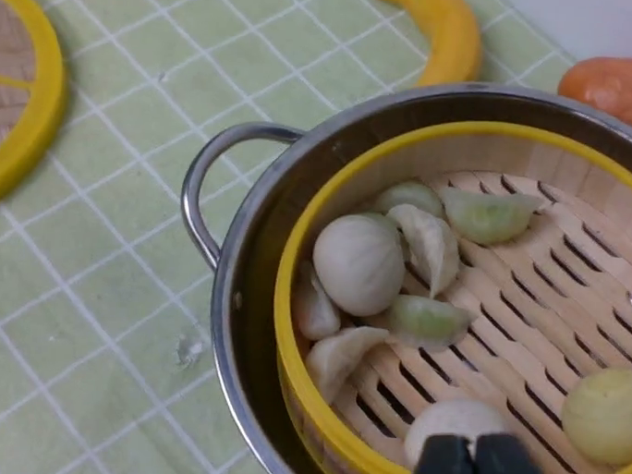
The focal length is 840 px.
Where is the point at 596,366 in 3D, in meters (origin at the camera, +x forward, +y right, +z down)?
(0.421, 0.146, 0.068)

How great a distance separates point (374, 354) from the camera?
438mm

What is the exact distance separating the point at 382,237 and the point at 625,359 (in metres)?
0.143

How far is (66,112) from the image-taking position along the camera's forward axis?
0.583m

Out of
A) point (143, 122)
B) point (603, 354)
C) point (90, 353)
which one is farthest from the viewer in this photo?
point (143, 122)

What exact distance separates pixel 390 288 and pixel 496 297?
63 mm

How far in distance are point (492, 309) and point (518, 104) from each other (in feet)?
0.399

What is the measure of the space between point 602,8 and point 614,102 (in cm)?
6.5

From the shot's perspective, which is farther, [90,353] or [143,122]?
[143,122]

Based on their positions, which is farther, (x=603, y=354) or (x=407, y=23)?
(x=407, y=23)

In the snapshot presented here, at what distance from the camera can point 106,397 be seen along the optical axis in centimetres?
47.0

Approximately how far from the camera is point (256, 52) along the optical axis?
0.611 meters

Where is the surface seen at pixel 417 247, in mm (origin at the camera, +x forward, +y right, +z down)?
(444, 53, 5)

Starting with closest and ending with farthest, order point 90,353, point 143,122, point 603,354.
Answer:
1. point 603,354
2. point 90,353
3. point 143,122

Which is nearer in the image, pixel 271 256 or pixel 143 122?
pixel 271 256

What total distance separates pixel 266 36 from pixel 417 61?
0.109 metres

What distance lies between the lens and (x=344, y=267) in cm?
42.2

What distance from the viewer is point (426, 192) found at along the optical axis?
471 millimetres

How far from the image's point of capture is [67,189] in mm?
548

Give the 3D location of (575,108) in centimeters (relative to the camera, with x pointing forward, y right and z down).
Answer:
(47.2, 14.9, -7.5)

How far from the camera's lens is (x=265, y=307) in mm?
430

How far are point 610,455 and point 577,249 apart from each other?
0.448 feet

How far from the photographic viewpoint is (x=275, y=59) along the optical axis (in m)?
0.606
